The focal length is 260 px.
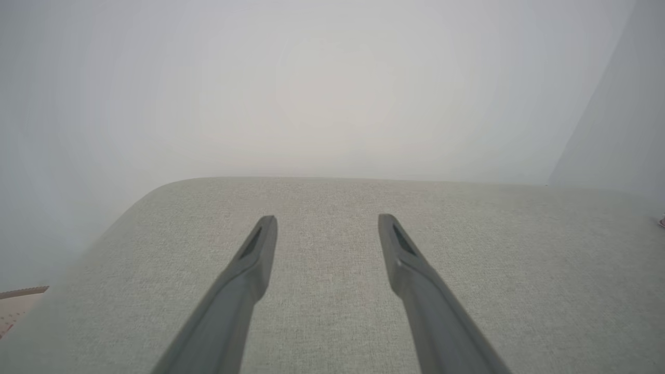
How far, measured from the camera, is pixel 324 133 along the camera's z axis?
613 millimetres

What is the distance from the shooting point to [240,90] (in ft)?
1.78

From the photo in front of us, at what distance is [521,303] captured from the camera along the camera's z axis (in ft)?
0.75

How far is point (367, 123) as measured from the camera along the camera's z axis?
61.4 centimetres

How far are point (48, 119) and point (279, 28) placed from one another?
1.766ft

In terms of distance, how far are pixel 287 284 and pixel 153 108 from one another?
51.9 centimetres

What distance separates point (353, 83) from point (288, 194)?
32.2 cm

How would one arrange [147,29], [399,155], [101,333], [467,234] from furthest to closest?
[399,155], [147,29], [467,234], [101,333]

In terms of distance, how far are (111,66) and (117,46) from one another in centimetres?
4.2

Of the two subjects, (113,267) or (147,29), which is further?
(147,29)

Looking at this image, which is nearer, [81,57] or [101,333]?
[101,333]

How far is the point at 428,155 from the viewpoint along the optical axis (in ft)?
2.20

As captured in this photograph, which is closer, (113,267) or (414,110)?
(113,267)

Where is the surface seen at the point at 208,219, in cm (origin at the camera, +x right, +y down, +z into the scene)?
(-16.0, 5.1, 32.9)

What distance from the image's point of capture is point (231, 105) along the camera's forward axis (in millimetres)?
556

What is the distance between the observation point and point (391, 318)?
0.716 feet

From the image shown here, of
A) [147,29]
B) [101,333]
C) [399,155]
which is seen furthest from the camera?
[399,155]

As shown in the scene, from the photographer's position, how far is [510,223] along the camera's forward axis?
0.31 metres

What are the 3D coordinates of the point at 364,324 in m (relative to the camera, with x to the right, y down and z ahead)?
(0.028, 0.122, 0.214)

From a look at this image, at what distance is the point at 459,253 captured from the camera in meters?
0.27

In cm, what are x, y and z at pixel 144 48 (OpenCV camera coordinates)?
(-36.7, -26.0, 48.2)

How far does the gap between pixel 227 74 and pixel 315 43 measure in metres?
0.19

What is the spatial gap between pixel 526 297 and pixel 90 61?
783 mm
